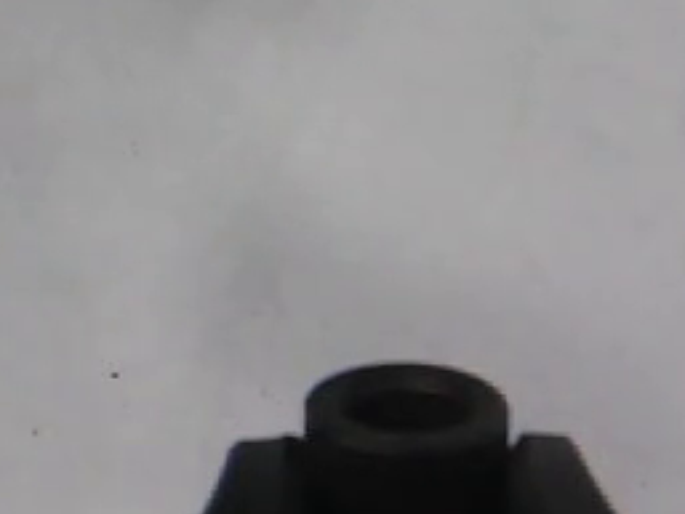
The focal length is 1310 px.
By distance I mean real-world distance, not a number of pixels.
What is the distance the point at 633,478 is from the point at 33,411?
14.2 centimetres

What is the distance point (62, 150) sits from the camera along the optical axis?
12.48 inches

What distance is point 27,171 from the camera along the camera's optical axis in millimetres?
319

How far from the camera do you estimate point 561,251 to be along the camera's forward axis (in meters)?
0.296

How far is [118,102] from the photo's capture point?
31.3cm

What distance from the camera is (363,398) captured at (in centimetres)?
11.7

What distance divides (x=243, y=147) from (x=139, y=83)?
0.098 ft

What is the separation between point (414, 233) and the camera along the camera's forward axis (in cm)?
30.2

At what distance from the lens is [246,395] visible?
0.313 metres

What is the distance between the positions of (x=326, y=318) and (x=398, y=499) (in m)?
0.203

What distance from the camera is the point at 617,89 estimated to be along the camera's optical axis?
0.291m

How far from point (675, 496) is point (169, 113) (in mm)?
146

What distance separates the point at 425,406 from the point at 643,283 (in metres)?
0.186

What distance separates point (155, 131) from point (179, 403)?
6.5 cm

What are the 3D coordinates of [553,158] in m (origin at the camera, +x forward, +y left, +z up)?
(0.295, -0.048, 0.022)

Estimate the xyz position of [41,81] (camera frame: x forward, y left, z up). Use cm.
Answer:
(31.7, 7.3, 4.3)

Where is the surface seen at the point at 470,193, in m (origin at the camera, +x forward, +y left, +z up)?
(0.299, -0.029, 0.015)

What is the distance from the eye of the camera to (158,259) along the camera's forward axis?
315mm
